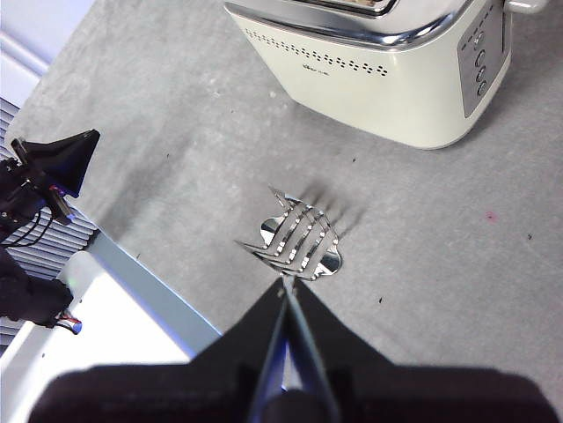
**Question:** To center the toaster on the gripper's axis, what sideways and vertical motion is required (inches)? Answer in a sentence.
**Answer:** The gripper is lined up with the toaster once it moves 3.6 inches right and 2.4 inches up.

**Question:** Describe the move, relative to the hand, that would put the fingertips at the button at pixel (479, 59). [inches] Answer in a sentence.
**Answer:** Expressed in the hand's own frame, the displacement to the button at pixel (479, 59) is 6.2 inches right, 2.7 inches up and 9.7 inches forward.

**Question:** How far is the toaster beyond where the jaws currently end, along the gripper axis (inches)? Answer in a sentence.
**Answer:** Counting only the direction the gripper points, the toaster is ahead of the jaw tips by 8.6 inches.

